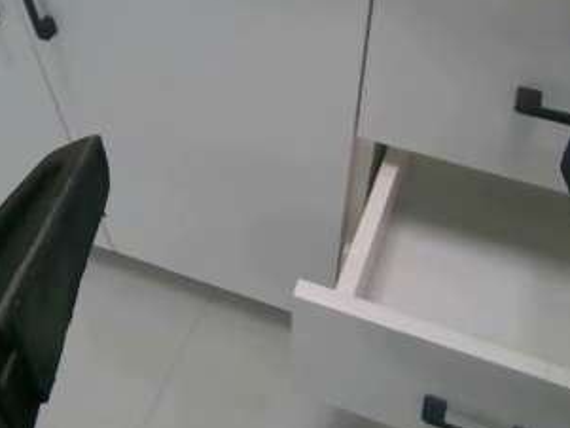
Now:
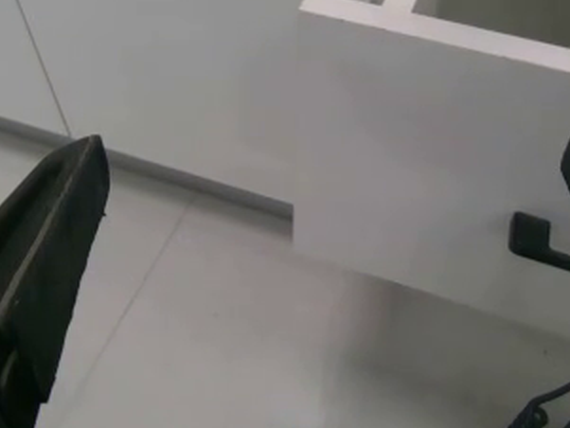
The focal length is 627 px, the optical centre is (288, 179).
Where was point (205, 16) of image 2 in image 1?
[226, 201]
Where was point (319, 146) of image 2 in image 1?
[306, 352]
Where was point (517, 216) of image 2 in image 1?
[427, 397]
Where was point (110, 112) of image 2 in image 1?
[148, 244]
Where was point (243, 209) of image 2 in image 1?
[249, 306]
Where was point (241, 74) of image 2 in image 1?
[251, 236]
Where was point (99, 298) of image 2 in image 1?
[136, 382]
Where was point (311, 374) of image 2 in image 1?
out of view
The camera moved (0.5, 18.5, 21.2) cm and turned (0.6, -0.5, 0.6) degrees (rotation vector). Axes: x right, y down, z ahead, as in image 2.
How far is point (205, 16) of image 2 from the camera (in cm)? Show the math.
In image 1: (226, 201)
Lens distortion: small
Without the rotation = (226, 201) rotated by (-0.6, 0.5, -0.6) degrees = (232, 208)
Parallax in y = 208 - 16 = 192 px
Pixels from centre = 208 - 179 = 29 px
Depth = (focal length * move down - pixels from centre * move ahead) / parallax = (627 * 18.5 - 29 * 21.2) / 192 = (11599.5 - 614.8) / 192 = 10984.7 / 192 = 57.2 cm
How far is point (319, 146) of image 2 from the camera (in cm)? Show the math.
In image 1: (306, 352)
Lens distortion: small
Without the rotation = (306, 352) rotated by (-0.6, 0.5, -0.6) degrees = (313, 359)
Parallax in y = 359 - 146 = 213 px
Pixels from centre = 359 - 179 = 180 px
Depth = (focal length * move down - pixels from centre * move ahead) / parallax = (627 * 18.5 - 180 * 21.2) / 213 = (11599.5 - 3816) / 213 = 7783.5 / 213 = 36.5 cm
